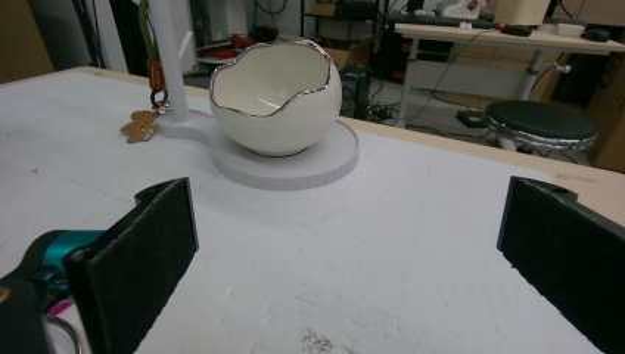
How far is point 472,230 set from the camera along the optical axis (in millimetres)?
269

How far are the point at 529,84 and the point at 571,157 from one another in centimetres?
51.2

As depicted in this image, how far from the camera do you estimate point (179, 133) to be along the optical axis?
38.8cm

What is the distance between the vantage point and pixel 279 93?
37.3 cm

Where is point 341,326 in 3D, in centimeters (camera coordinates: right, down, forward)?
(1.8, 9.1, 19.3)

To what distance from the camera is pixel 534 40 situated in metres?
1.23

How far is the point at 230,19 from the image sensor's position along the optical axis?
285.5 centimetres

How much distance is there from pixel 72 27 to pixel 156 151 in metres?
2.00

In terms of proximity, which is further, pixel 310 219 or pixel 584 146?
pixel 584 146

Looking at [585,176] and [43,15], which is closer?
[585,176]

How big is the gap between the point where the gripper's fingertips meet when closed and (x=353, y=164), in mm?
235

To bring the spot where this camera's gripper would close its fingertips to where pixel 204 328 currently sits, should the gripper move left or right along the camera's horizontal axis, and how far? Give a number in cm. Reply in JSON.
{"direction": "left", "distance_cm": 7.3}

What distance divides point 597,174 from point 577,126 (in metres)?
0.74

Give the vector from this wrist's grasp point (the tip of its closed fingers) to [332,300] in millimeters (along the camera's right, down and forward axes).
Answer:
(4, 74, 96)

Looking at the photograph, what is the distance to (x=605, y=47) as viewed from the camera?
116.6cm

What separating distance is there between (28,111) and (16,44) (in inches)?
60.85

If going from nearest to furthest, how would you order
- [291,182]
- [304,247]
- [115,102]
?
[304,247] < [291,182] < [115,102]

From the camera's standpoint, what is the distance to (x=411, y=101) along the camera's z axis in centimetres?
222.0

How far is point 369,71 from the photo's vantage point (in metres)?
1.84

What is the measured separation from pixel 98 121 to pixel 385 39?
8.624ft

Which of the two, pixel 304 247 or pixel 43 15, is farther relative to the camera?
pixel 43 15

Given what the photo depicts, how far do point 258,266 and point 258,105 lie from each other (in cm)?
19.9

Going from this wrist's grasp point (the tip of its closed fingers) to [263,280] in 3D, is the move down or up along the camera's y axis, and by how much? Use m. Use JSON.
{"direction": "down", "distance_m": 0.065}

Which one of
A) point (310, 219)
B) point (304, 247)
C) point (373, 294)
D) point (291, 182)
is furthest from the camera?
point (291, 182)

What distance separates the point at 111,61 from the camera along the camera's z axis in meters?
1.36

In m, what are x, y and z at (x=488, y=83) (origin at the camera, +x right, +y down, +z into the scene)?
(0.950, -0.502, 1.715)

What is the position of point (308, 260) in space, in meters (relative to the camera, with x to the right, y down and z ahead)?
(-0.002, 0.062, 0.236)
